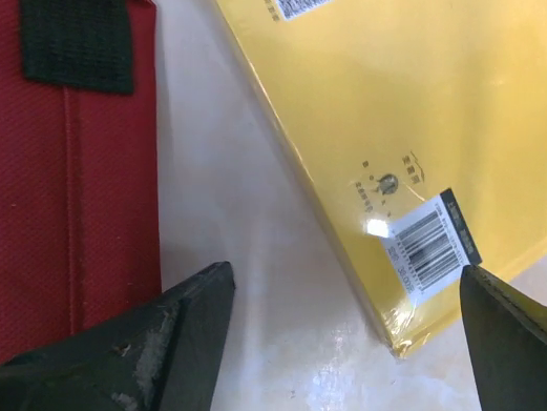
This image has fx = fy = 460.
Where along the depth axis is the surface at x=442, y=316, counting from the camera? 6.3 in, roughly.
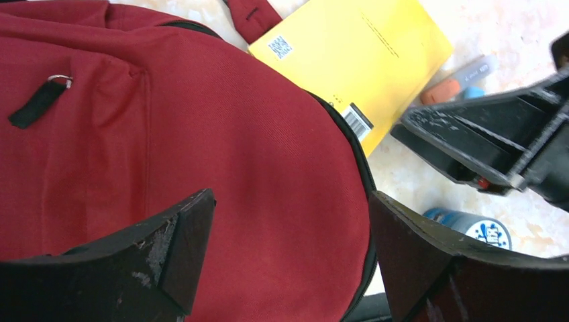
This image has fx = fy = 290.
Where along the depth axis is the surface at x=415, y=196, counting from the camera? 13.8 in, roughly.
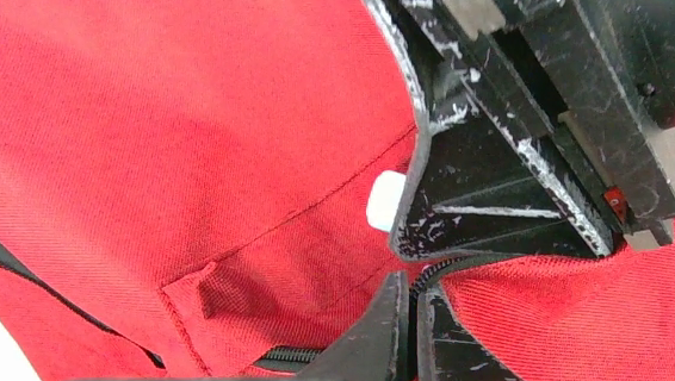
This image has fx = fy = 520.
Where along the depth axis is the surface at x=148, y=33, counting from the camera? 10.2 in, roughly.
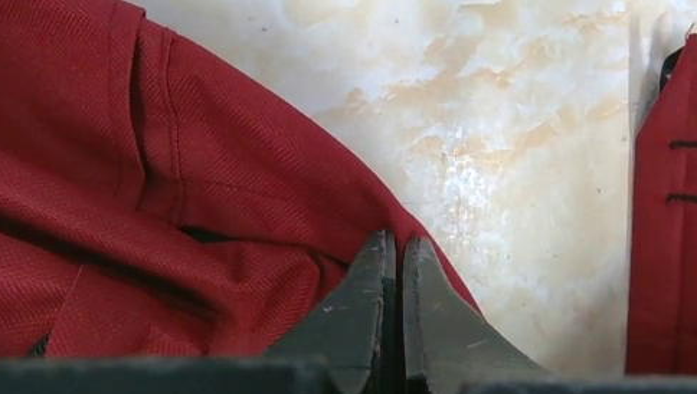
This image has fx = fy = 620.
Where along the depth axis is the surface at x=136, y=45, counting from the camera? 7.6 in, roughly.
